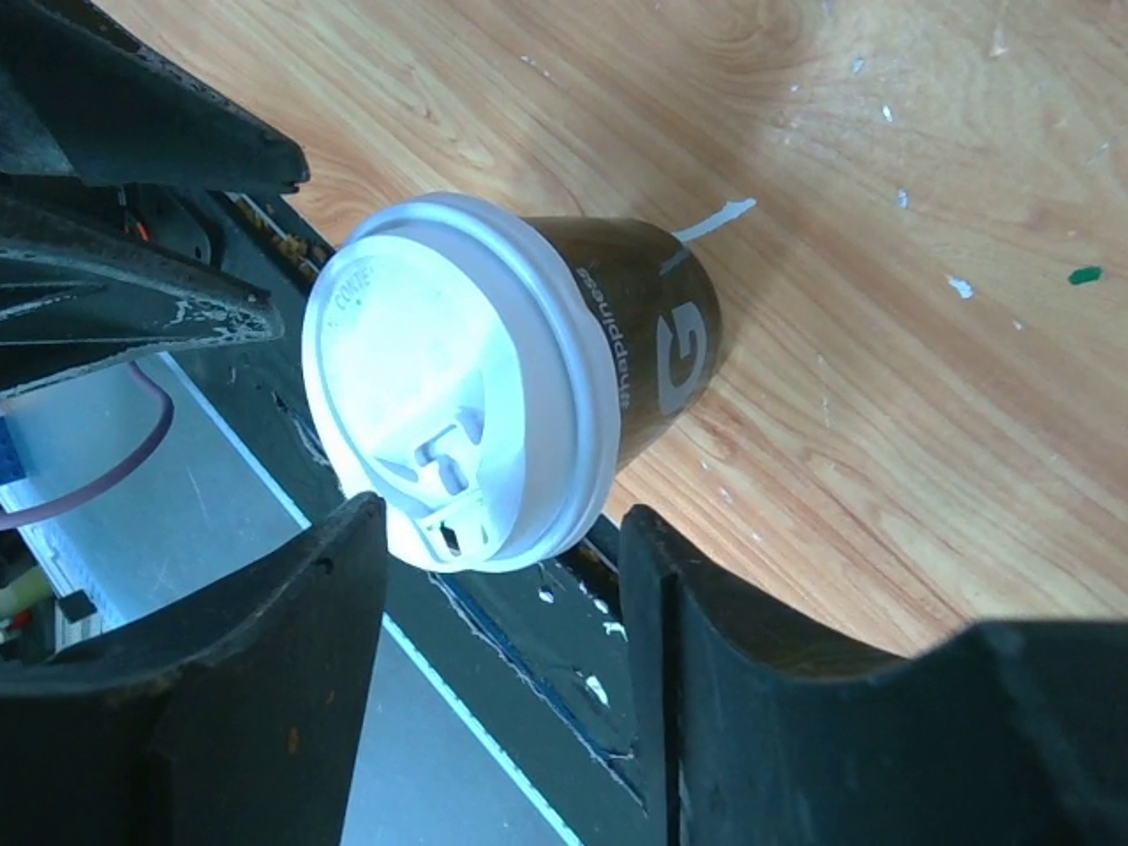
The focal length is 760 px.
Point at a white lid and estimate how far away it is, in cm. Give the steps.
Position in the image: (453, 344)
Endpoints: (386, 211), (536, 561)
Apparent size = sqrt((536 - 386)^2 + (561 - 211)^2) = 381 px
Actual size ≈ 8.3 cm
Distance = focal length * actual size / apparent size = 760 * 8.3 / 381 = 16.6 cm
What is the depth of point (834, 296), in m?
0.207
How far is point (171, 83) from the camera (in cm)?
16.3
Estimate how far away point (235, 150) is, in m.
0.178
